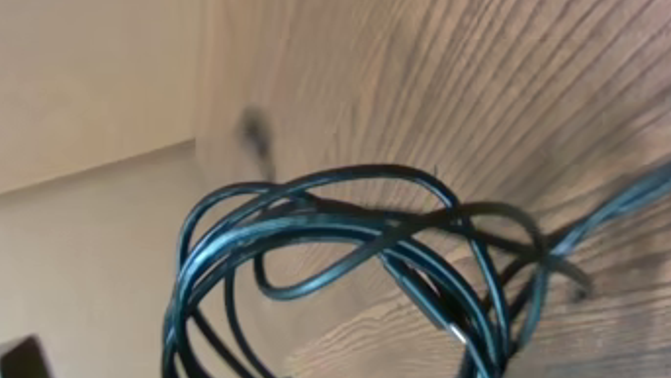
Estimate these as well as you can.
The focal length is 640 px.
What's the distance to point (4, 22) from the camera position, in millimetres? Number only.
580
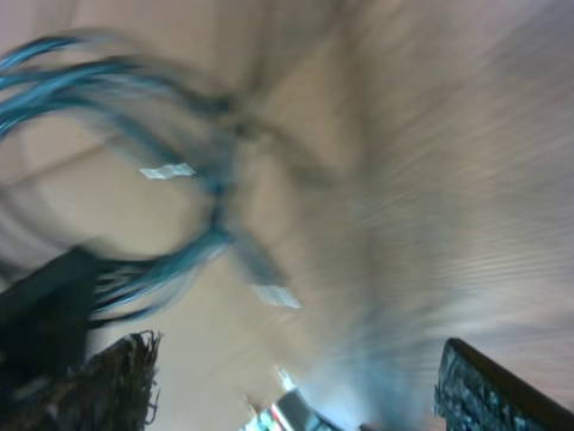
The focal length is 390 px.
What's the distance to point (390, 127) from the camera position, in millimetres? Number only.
177
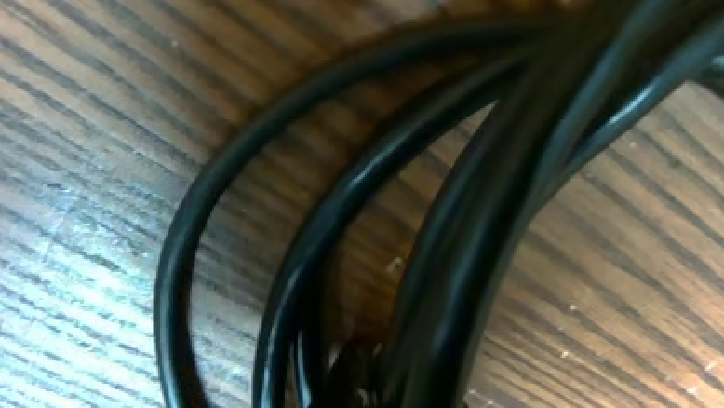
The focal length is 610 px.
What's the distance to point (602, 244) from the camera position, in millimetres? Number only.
90
